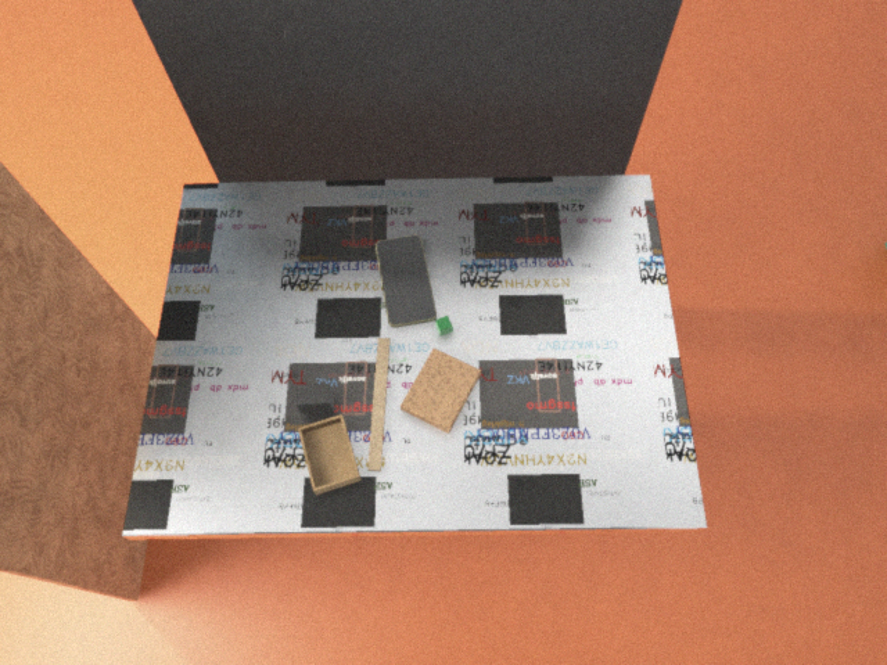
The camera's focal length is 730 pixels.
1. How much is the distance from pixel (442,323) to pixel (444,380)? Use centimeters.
8.6 cm
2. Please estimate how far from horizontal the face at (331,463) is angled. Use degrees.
0 degrees
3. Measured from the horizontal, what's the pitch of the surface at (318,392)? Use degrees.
0 degrees
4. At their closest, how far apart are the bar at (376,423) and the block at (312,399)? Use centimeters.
5.4 cm
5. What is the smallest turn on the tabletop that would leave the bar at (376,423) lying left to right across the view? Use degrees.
88 degrees
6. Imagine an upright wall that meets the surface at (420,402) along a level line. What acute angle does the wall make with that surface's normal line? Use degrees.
0 degrees
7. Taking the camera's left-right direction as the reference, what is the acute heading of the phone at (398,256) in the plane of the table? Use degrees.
80 degrees
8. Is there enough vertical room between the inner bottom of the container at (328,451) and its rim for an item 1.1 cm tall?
yes
